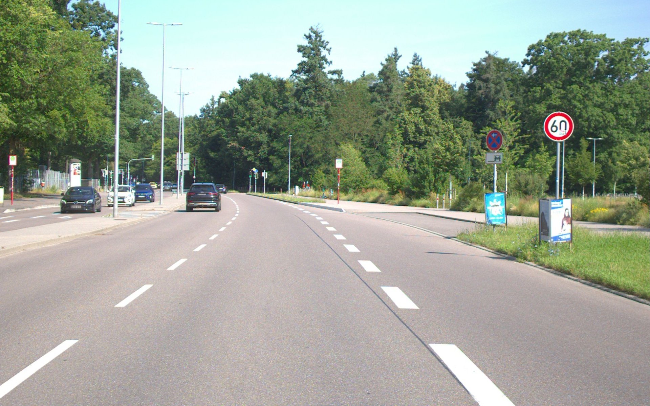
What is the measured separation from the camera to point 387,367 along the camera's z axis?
981 centimetres

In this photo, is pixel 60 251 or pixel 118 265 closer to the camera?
pixel 118 265

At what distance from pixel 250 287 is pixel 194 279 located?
55.9 inches

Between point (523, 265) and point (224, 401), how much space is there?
1522 cm

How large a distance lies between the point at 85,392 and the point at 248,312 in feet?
17.7

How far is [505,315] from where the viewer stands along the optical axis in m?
13.9

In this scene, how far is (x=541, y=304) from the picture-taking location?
1525 cm

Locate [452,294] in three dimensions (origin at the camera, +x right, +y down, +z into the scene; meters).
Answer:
(1.84, 1.34, 16.41)

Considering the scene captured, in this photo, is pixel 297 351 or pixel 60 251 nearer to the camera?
pixel 297 351

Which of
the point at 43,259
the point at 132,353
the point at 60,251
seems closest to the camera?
the point at 132,353

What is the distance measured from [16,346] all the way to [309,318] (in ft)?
11.9

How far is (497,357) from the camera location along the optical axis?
34.3 feet

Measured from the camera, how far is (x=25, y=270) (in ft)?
63.8

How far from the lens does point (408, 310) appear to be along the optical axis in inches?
555

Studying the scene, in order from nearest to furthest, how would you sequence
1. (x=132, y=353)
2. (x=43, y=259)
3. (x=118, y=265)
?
(x=132, y=353) < (x=118, y=265) < (x=43, y=259)

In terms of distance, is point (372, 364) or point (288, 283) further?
point (288, 283)

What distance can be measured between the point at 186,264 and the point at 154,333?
30.6ft

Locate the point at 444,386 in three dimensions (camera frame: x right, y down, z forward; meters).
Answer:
(0.92, 1.41, 8.74)

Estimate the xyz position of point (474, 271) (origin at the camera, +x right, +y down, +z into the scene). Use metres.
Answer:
(2.70, 1.29, 20.66)

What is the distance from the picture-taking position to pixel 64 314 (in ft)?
43.2

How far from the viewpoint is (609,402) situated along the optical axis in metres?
8.43

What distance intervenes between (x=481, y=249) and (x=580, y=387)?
1880cm

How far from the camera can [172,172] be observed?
7832 centimetres
